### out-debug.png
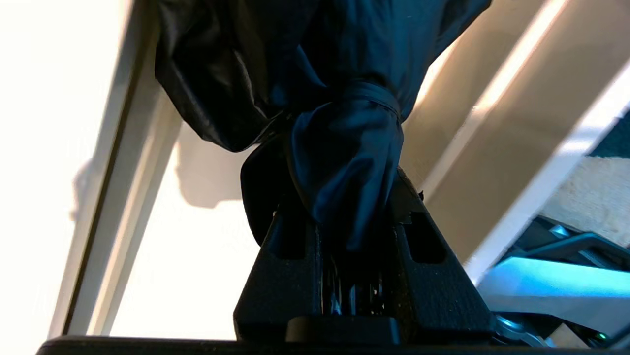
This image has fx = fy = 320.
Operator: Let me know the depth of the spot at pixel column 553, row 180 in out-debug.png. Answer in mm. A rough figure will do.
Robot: 164
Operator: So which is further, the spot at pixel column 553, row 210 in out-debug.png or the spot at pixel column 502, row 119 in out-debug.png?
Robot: spot at pixel column 553, row 210 in out-debug.png
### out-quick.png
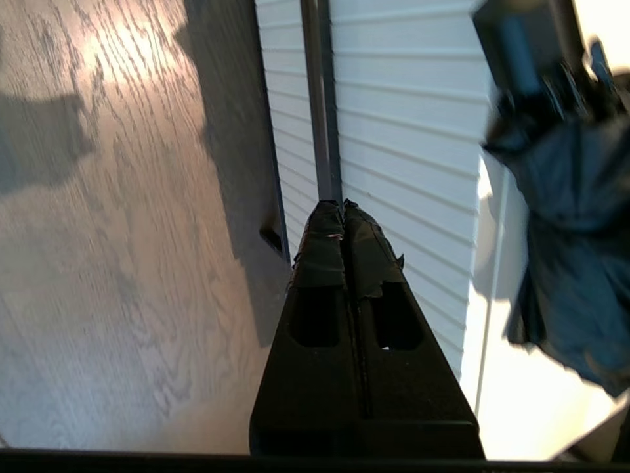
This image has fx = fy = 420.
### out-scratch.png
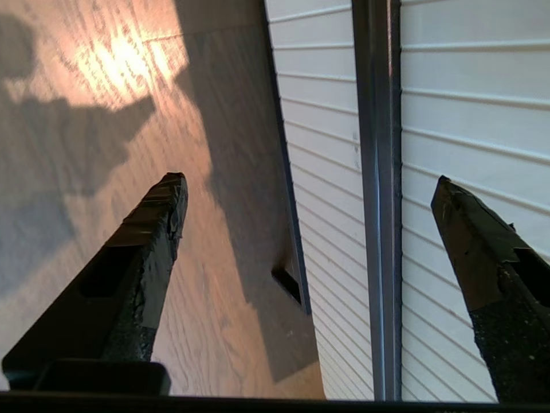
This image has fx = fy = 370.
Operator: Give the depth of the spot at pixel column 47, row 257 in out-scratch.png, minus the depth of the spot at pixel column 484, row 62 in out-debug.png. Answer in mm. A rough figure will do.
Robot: 190
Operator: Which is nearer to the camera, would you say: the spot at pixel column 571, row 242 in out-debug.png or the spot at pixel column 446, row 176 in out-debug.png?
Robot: spot at pixel column 446, row 176 in out-debug.png
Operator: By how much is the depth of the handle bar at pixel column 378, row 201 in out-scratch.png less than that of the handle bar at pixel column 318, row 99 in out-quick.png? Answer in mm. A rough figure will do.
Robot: 119
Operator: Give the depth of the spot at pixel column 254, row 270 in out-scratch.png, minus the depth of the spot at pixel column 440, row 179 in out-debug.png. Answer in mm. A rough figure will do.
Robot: 311
